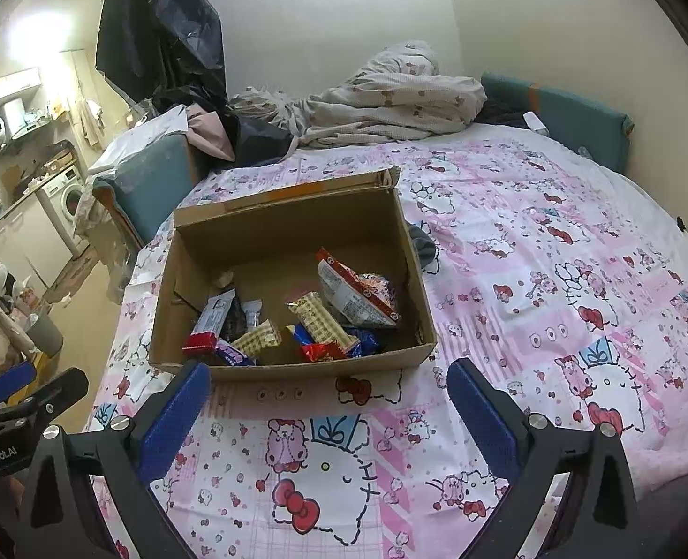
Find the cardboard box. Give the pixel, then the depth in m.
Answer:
(293, 371), 0.247 m

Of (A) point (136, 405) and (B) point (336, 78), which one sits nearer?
(A) point (136, 405)

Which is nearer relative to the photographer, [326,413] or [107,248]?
[326,413]

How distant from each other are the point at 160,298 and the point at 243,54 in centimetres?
170.4

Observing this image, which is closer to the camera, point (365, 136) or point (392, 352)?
point (392, 352)

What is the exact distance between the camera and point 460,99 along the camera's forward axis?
849 millimetres

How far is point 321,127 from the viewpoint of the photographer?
98.7 cm

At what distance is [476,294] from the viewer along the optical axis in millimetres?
353

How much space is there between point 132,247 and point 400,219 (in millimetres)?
621

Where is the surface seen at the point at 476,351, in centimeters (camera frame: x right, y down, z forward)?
(15.3, 8.2, 30.1)

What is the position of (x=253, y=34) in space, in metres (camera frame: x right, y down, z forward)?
(-0.497, -1.425, 1.168)

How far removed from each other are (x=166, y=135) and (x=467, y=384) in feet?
3.396

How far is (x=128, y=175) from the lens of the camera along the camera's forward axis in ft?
1.616

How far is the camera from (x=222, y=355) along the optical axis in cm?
28.3

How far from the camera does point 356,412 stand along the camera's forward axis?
0.911 ft

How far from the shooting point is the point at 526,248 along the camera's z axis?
39.0 centimetres

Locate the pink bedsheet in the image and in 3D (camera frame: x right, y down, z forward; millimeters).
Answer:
(528, 296), at (245, 22, 328)

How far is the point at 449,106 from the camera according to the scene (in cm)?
87.8

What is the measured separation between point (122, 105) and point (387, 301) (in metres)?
3.929

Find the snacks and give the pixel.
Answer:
[321,317]
